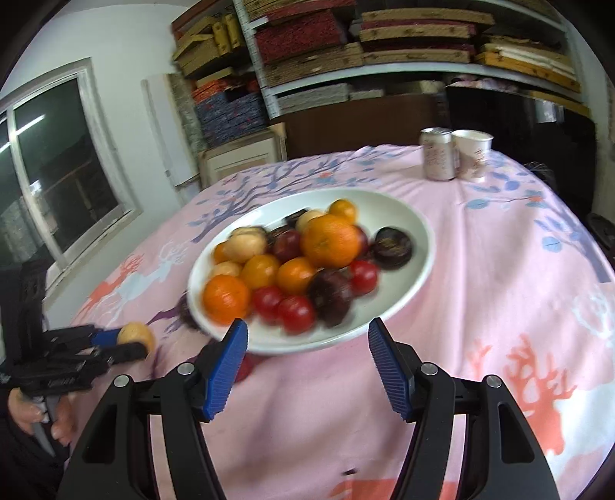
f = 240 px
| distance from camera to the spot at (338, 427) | 121 millimetres |
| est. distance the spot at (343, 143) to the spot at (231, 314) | 1144 millimetres |
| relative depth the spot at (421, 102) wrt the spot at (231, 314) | 646 millimetres |
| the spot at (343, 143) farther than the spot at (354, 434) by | 982 millimetres |
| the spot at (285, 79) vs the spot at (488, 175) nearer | The spot at (488, 175) |
